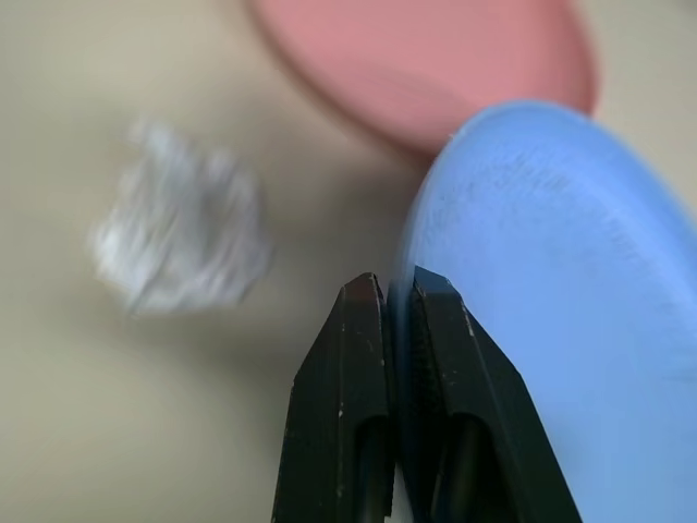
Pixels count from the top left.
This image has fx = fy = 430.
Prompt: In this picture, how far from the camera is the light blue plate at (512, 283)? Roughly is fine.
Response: 141 mm

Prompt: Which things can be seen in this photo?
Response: There is a blue plate-like object, a pinkish-red rounded object, a crumpled white item, dark gripper jaws and a beige surface.

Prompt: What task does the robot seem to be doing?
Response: Picking up or moving a plate

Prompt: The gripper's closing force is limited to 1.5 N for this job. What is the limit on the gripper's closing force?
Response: 1.5 N

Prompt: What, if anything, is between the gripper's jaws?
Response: The gripper is holding the edge of a blue plate-like object.

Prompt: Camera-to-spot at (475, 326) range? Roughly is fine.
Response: 73 mm

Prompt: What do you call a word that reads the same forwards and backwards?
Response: A palindrome

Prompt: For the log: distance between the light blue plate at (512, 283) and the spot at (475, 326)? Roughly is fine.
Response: 76 mm

